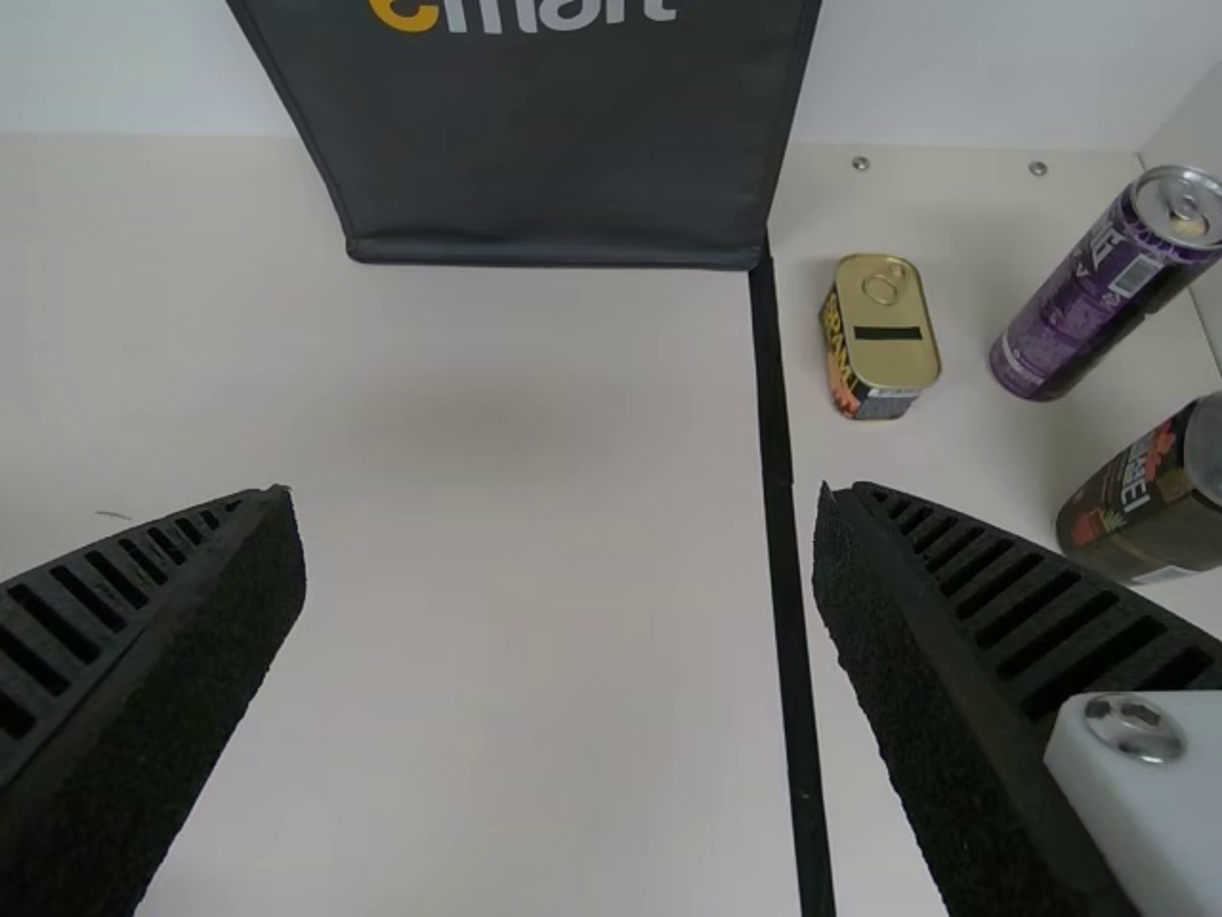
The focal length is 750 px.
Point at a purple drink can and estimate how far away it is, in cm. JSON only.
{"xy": [1156, 239], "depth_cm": 36.9}
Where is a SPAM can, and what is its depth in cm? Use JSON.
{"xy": [884, 362], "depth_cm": 45.5}
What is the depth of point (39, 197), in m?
0.559
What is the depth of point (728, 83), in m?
0.408
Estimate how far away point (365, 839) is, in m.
0.384
